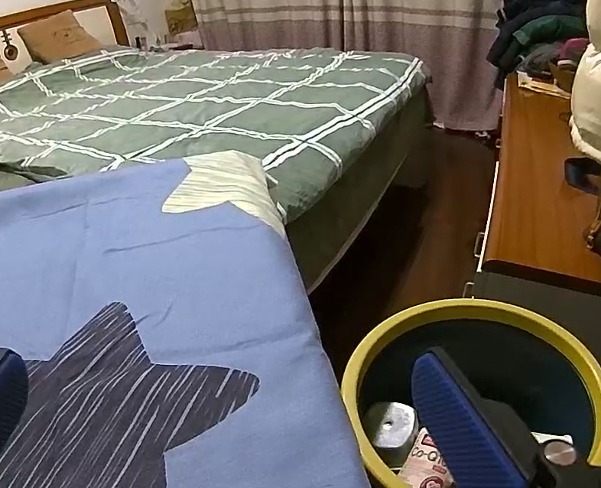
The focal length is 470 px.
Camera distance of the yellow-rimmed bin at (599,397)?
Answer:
About 0.323 m.
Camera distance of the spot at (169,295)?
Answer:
About 0.377 m.
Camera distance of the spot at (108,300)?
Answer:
About 0.370 m.
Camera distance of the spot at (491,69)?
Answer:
About 2.632 m.
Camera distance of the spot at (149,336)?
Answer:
About 0.336 m.
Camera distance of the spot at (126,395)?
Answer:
About 0.285 m.
